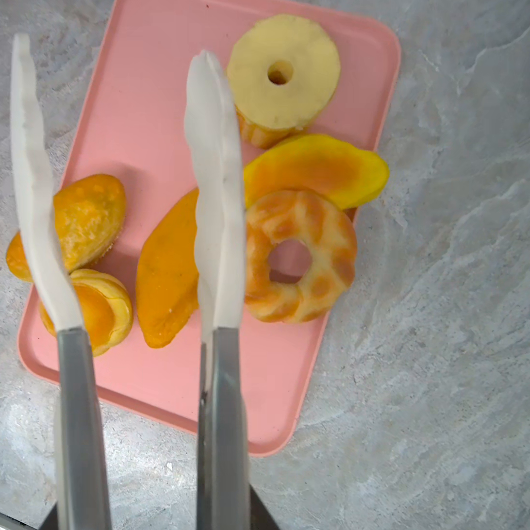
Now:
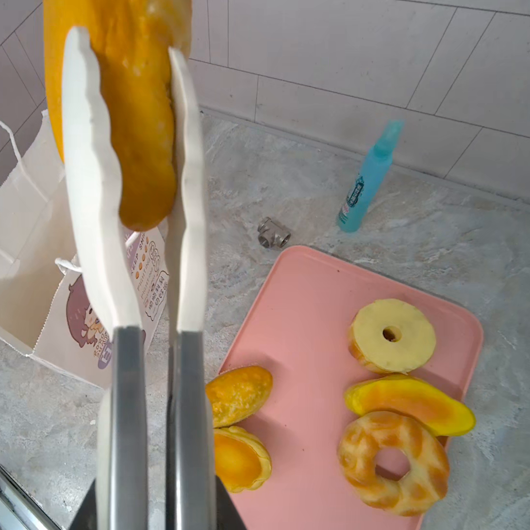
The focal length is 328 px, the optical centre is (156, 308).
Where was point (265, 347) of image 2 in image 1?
[118, 152]
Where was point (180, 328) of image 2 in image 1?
moved
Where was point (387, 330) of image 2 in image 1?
[273, 69]
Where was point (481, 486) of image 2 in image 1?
[392, 261]
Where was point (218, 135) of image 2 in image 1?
out of view
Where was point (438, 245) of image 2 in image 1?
out of view
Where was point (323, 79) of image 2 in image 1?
out of view
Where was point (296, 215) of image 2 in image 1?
out of view
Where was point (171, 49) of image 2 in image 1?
out of view
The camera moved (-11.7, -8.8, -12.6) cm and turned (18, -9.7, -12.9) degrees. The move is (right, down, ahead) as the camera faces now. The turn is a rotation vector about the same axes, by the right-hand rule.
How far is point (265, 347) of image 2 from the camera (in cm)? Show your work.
Match in image 1: (118, 152)
Lens distortion: small, but non-square pixels can throw off triangulation
Estimated depth ≈ 47.3 cm
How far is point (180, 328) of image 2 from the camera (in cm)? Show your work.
Match in image 1: it moved, so can't triangulate
Estimated depth ≈ 8.2 cm
